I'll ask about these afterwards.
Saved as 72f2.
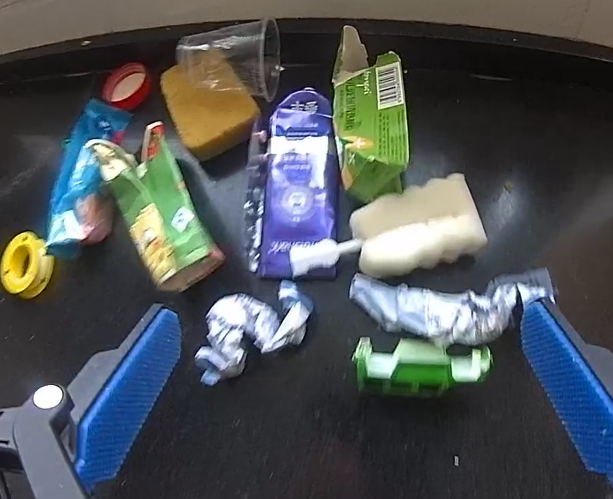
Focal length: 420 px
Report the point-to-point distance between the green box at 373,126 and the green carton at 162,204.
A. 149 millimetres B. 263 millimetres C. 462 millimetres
A.

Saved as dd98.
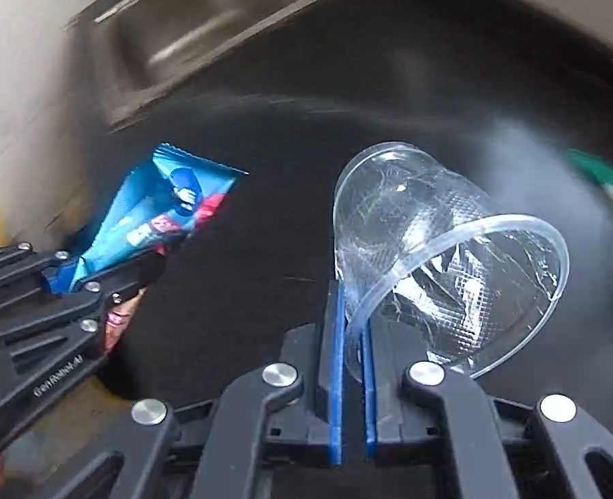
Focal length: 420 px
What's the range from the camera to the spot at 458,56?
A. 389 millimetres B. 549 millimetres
A.

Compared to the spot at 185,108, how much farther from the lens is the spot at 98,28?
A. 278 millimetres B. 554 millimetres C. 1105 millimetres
A.

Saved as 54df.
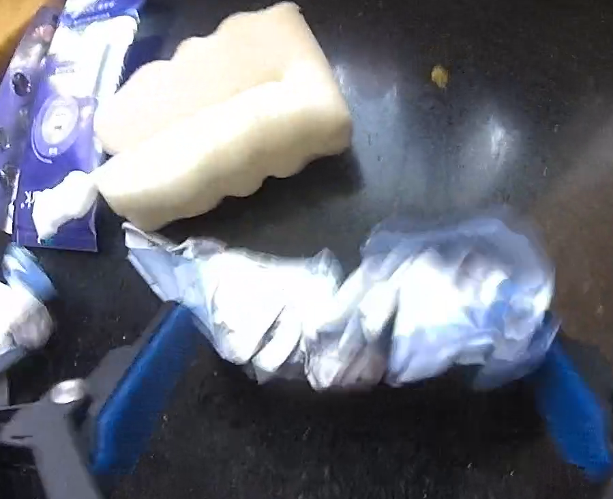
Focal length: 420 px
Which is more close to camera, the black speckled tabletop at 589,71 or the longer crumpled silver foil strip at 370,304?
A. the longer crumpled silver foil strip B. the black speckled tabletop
A.

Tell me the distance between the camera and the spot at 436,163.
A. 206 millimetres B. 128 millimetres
B.

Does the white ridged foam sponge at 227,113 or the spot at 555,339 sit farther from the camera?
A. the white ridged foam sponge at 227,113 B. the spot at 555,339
A.

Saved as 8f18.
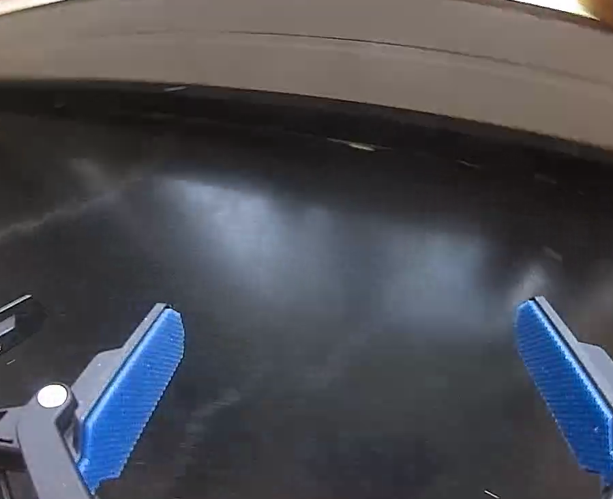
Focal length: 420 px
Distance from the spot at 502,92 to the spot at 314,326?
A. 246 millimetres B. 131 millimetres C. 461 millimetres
A.

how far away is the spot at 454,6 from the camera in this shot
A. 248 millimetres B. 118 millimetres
A.

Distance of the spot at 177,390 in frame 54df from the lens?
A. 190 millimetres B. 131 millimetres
B.

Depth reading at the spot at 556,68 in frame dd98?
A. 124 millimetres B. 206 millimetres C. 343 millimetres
C.

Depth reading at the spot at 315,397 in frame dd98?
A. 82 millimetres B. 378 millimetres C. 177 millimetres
A.

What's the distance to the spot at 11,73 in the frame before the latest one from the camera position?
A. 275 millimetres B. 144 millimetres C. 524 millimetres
B.

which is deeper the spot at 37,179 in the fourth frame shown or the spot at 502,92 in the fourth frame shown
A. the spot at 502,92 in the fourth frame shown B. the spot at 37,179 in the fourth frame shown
B.

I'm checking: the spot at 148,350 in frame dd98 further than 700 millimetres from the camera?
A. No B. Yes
A.

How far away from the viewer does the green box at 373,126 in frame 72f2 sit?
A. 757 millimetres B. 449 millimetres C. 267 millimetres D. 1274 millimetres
C.

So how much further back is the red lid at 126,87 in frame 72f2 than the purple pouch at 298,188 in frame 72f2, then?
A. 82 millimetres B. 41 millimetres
A.

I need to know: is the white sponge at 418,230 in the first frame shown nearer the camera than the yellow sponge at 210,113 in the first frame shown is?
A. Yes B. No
A.

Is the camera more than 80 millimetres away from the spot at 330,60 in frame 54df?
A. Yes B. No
A.

